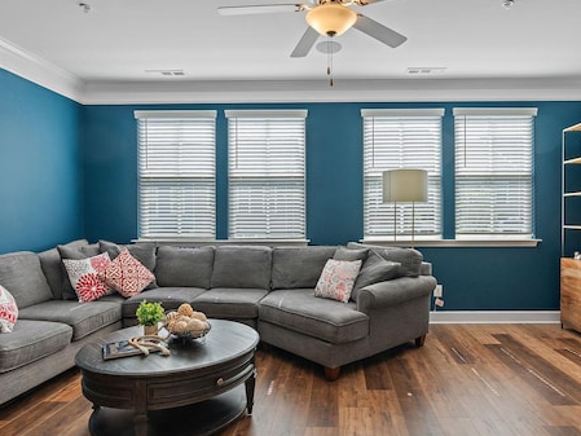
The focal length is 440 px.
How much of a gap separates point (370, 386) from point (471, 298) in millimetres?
2288

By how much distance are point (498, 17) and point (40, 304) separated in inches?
173

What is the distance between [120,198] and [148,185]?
1.15 feet

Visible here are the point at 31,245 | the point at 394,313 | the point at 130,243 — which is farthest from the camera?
the point at 130,243

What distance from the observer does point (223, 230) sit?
526 centimetres

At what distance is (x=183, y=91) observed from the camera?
525 cm

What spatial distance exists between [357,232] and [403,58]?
6.30ft

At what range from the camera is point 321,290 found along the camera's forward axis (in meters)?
4.00

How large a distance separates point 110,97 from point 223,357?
3978mm

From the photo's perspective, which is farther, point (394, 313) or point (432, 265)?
point (432, 265)

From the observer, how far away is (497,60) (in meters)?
4.18

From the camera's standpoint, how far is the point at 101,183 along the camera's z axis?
17.9 ft

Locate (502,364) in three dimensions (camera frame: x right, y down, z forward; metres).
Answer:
(1.76, 1.21, 3.47)

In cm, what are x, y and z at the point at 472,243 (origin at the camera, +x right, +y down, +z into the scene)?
(208, 29, 484)

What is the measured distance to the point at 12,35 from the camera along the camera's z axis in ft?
13.1

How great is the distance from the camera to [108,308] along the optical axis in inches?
155

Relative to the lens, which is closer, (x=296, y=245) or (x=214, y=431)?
(x=214, y=431)

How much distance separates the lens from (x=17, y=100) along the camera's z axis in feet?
14.5

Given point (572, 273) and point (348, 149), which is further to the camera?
point (348, 149)

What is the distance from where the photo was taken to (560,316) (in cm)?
450

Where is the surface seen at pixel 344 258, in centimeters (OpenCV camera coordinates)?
(53, 39, 421)

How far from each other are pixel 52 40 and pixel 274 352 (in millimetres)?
3342

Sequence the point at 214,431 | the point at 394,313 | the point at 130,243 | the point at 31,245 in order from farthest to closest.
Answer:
1. the point at 130,243
2. the point at 31,245
3. the point at 394,313
4. the point at 214,431
